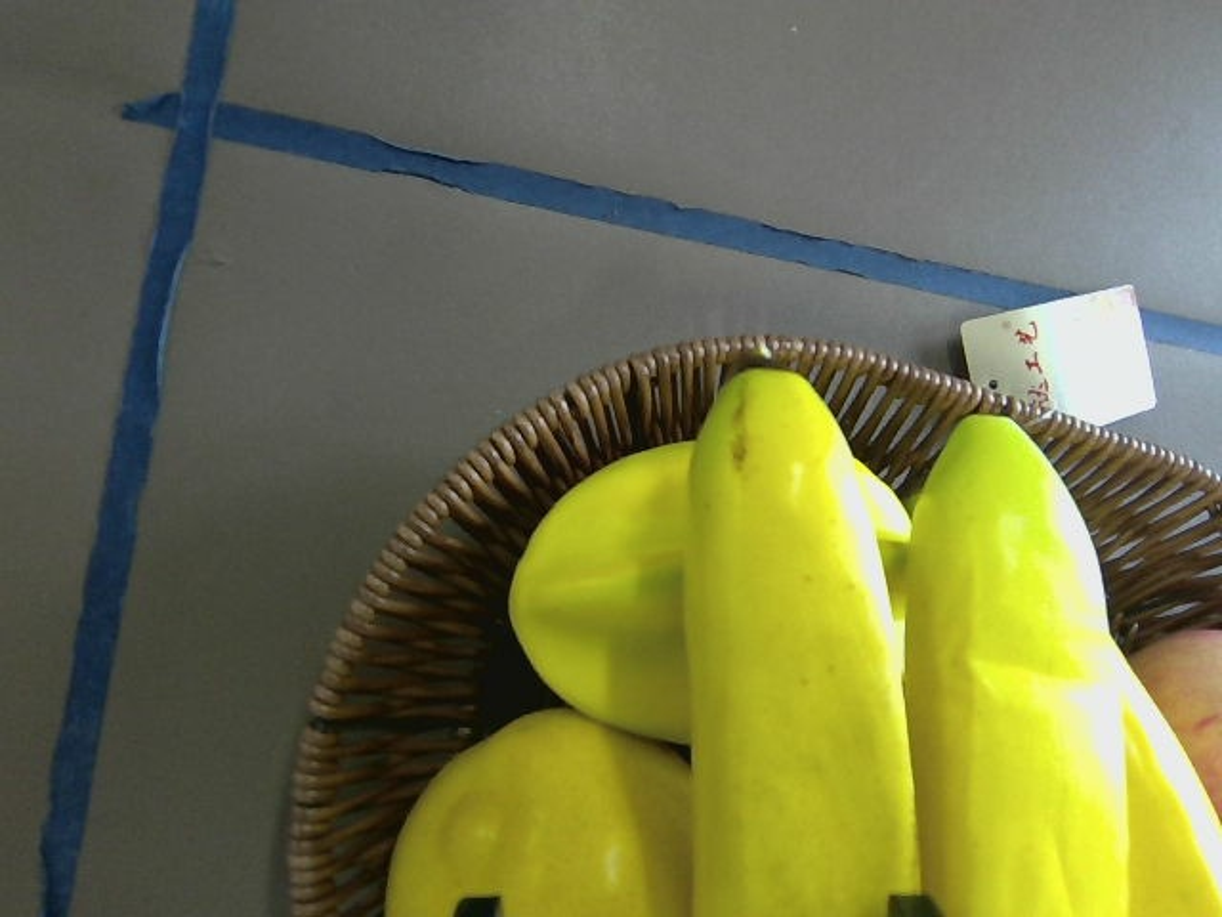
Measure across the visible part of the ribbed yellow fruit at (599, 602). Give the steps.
Real size: about 5.7 cm
Edge pixels: (598, 720), (602, 469)
Size in the image = sqrt((602 - 598)^2 + (720 - 469)^2) = 251 px
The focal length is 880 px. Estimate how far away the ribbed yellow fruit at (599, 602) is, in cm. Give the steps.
Depth = focal length * real size / size in the image = 880 * 5.7 / 251 = 20.0 cm
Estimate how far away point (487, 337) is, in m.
0.249
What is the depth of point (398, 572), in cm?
20.1
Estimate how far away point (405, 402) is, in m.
0.243
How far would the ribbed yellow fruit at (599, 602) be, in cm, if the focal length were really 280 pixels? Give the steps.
Depth = focal length * real size / size in the image = 280 * 5.7 / 251 = 6.4 cm
